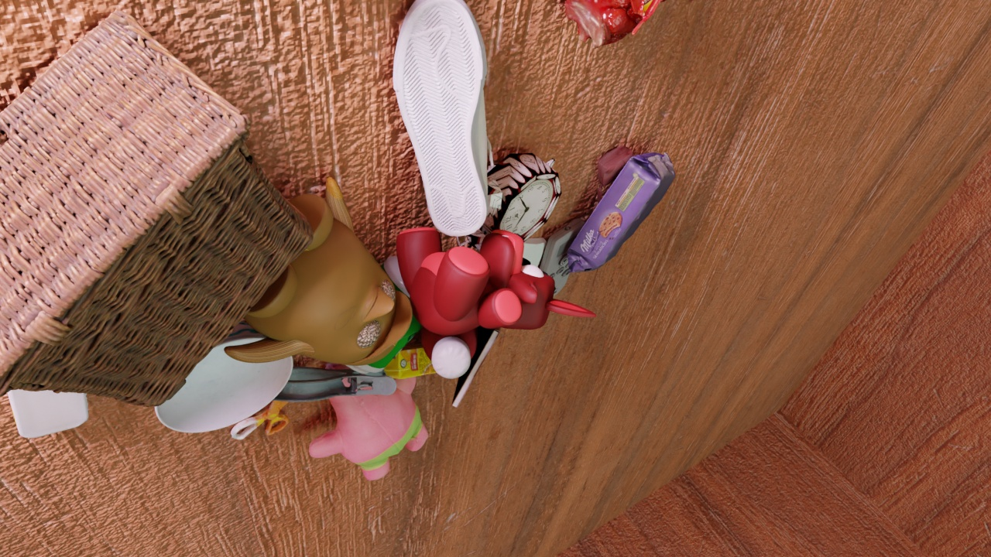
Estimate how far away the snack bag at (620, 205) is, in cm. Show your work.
Edges: (664, 153), (575, 272)
Actual size ≈ 21.7 cm
Apparent size = sqrt((664 - 575)^2 + (272 - 153)^2) = 149 px
Focal length ≈ 710 px
Distance = focal length * actual size / apparent size = 710 * 21.7 / 149 = 103.4 cm
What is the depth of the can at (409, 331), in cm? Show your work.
Edges: (397, 256), (357, 372)
Actual size ≈ 15.1 cm
Apparent size = sqrt((397 - 357)^2 + (372 - 256)^2) = 123 px
Distance = focal length * actual size / apparent size = 710 * 15.1 / 123 = 87.2 cm
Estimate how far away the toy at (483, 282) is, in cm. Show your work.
Edges: (422, 328), (594, 314)
Actual size ≈ 19.4 cm
Apparent size = sqrt((594 - 422)^2 + (328 - 314)^2) = 173 px
Distance = focal length * actual size / apparent size = 710 * 19.4 / 173 = 79.6 cm
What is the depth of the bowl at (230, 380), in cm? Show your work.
Edges: (262, 335), (169, 429)
Actual size ≈ 14.2 cm
Apparent size = sqrt((262 - 169)^2 + (429 - 335)^2) = 132 px
Distance = focal length * actual size / apparent size = 710 * 14.2 / 132 = 76.4 cm
